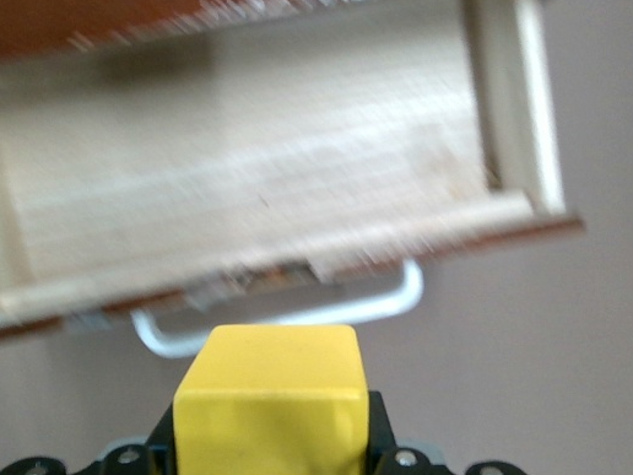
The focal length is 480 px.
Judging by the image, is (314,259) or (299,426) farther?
(314,259)

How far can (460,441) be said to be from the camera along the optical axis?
0.445 m

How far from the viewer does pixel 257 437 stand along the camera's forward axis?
0.393ft

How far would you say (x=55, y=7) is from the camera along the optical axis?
0.201 meters

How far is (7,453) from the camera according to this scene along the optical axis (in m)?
0.420

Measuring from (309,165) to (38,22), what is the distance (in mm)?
158

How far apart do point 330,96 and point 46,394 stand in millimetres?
361

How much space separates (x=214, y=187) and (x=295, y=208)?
5.2 cm

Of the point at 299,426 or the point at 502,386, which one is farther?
the point at 502,386

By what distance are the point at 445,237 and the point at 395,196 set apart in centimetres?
6.8

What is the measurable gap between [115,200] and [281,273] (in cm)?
12.2

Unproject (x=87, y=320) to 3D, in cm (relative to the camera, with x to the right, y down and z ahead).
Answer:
(-11.3, 4.1, 23.2)

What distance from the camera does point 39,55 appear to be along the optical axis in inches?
8.06

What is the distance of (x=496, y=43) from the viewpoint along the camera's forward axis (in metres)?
0.277

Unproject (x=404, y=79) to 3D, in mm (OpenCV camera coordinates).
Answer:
(55, -100, 300)

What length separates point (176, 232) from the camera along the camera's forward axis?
0.298 m

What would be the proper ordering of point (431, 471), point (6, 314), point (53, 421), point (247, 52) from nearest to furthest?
point (431, 471) → point (6, 314) → point (247, 52) → point (53, 421)

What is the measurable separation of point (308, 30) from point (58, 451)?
0.415 metres

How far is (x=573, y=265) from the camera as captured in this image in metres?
0.441

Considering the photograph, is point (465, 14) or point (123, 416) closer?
point (465, 14)

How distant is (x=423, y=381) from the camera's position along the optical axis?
43.9cm

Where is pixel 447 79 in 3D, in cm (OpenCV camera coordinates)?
(8.3, -10.0, 30.1)

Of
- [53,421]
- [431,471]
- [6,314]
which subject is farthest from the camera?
[53,421]
